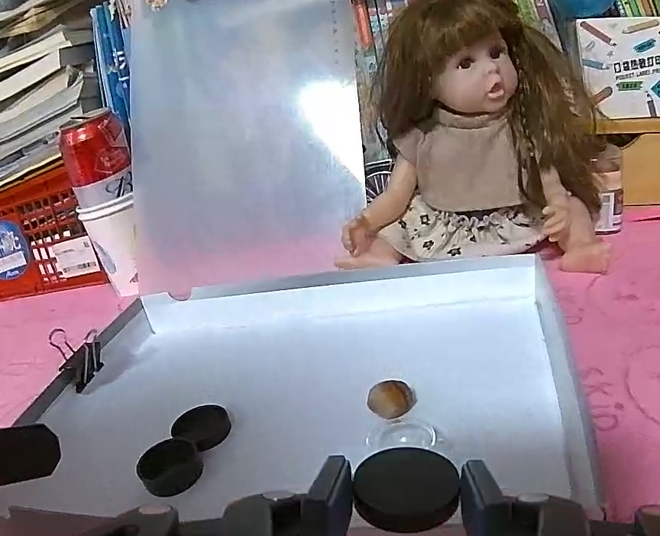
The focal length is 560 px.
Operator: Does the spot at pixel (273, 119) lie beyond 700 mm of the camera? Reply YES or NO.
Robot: NO
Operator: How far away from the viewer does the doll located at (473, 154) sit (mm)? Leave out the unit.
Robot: 435
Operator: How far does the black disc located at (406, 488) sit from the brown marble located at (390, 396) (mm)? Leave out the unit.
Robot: 160
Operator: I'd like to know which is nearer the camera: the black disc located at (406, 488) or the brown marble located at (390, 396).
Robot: black disc
